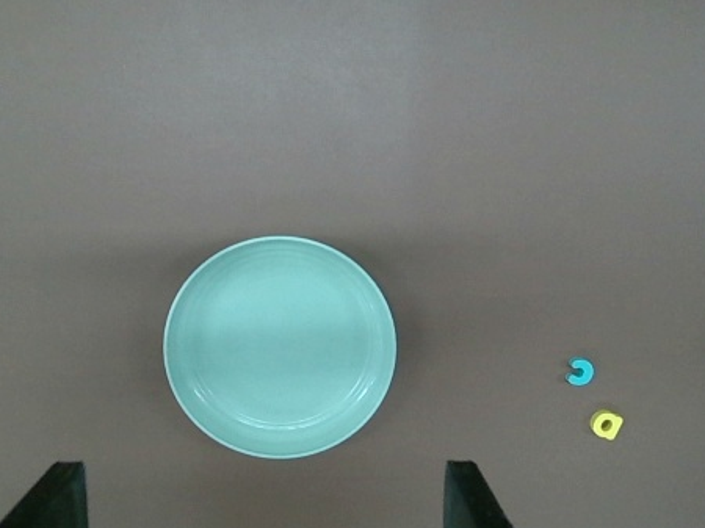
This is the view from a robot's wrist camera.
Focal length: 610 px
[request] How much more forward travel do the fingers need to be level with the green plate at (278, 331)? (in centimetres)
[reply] 36.6 centimeters
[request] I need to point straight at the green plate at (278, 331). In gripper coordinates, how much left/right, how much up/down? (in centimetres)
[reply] left by 1.4 centimeters / down by 4.5 centimeters
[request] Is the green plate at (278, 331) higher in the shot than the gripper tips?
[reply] yes
